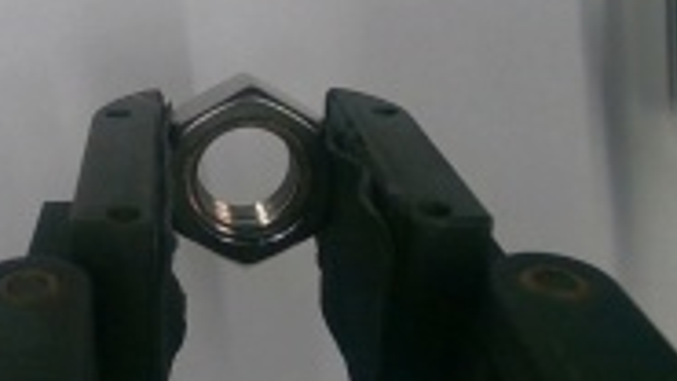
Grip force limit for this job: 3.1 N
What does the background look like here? It is a plain, pale grey backdrop with some soft darker bands toward the right.
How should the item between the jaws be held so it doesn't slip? Grip it firmly on opposite sides.
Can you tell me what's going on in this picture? A shiny metal hex nut is held between the two dark jaws of a gripper against a pale background.
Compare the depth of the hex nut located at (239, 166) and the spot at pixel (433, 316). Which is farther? hex nut located at (239, 166)
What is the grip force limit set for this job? The grip force limit for this job is 3.1 N.
